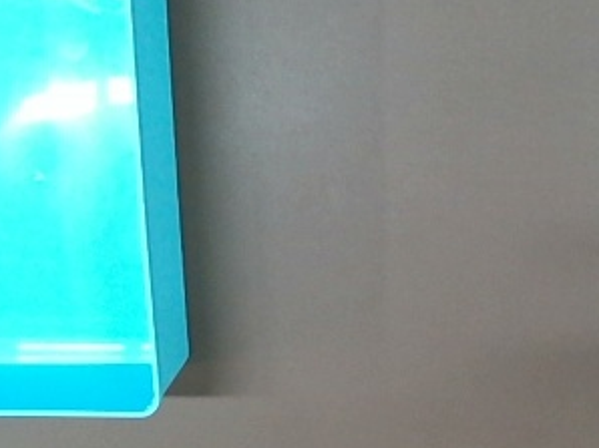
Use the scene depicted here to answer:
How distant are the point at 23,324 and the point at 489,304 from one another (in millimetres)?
379

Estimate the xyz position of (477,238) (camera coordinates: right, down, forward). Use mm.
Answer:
(138, 11, 598)

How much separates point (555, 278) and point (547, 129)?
0.377 feet

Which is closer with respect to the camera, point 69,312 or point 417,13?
point 417,13

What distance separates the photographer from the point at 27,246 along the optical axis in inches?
25.99

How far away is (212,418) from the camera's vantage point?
64.8 cm

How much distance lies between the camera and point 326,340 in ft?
2.054

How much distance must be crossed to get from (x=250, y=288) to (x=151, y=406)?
128 mm

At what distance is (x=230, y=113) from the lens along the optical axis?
62.2 centimetres

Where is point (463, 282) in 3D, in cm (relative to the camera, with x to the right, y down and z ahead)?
(12.9, 4.5, 60.3)

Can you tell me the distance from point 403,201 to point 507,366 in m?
0.156

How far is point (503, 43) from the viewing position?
582 millimetres

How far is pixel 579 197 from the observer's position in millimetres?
582

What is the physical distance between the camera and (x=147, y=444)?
2.164 ft

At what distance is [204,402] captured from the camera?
648mm

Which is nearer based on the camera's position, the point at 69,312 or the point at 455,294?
the point at 455,294

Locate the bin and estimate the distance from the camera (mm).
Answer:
(163,187), 595 mm
